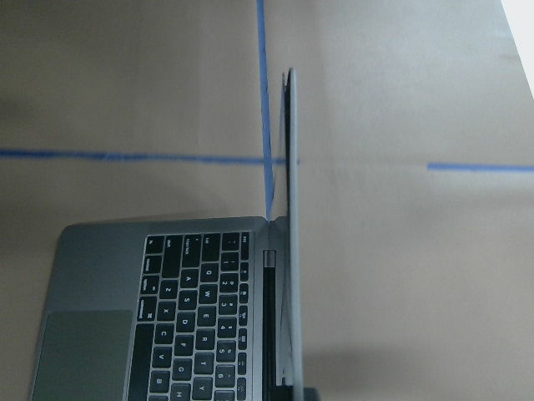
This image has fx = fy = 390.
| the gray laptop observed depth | 35 centimeters. |
